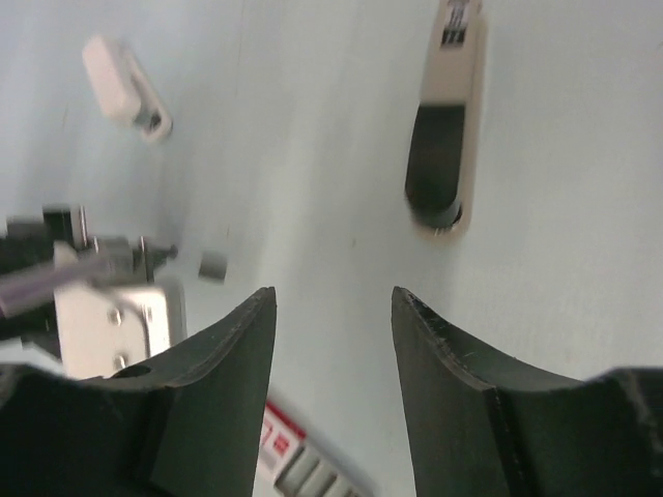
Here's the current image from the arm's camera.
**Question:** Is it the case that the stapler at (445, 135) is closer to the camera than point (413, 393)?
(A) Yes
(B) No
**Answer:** B

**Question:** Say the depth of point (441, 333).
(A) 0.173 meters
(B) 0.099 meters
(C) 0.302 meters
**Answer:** B

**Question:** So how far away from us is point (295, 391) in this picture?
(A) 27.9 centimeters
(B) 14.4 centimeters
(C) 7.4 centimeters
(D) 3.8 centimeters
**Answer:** A

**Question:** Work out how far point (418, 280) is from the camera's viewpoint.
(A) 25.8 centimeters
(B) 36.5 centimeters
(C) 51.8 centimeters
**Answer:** A

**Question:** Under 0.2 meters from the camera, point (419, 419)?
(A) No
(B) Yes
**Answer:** B

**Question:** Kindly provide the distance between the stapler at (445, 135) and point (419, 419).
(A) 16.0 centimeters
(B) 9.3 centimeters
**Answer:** A

